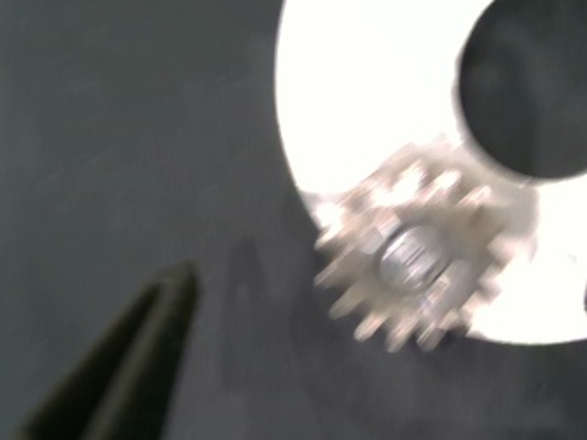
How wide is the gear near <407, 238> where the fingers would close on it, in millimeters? 38
